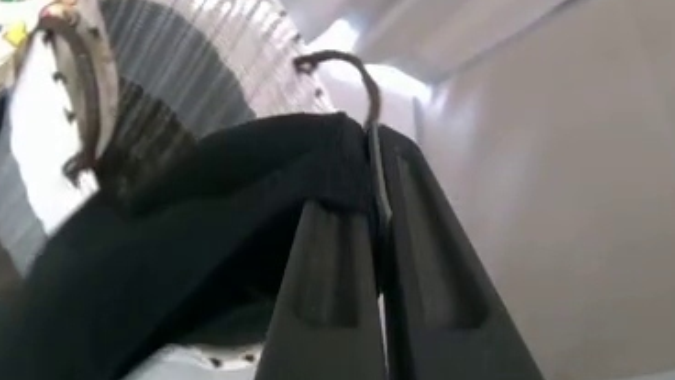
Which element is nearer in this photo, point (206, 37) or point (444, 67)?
point (206, 37)

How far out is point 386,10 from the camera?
1239mm

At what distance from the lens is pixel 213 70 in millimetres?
809

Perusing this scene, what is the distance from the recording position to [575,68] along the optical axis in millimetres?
1185

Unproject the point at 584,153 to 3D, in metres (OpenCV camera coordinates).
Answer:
(0.457, -0.069, 1.109)

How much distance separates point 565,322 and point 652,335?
141mm

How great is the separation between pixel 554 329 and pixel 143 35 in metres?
0.81

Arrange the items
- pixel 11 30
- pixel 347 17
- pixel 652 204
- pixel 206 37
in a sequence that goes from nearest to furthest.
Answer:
pixel 11 30
pixel 206 37
pixel 652 204
pixel 347 17

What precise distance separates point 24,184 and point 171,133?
0.36m

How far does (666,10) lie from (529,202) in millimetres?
426

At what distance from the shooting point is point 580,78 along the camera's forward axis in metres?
1.17

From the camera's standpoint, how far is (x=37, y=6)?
1.537 ft

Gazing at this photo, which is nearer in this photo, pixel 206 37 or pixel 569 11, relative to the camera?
pixel 206 37

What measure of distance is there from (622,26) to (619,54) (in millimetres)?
60

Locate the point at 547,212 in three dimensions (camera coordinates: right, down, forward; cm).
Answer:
(39.0, 4.0, 111.9)

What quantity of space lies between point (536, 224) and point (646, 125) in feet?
0.84

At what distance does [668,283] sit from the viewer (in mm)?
914

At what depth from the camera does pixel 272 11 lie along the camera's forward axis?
0.70 meters

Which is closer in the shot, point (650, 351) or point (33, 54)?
point (33, 54)

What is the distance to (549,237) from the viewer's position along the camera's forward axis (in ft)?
3.60

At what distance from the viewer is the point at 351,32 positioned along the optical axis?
1265mm

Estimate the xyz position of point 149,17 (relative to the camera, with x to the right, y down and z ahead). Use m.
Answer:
(-0.254, -0.233, 0.781)

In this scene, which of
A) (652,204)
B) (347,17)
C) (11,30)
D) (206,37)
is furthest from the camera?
(347,17)
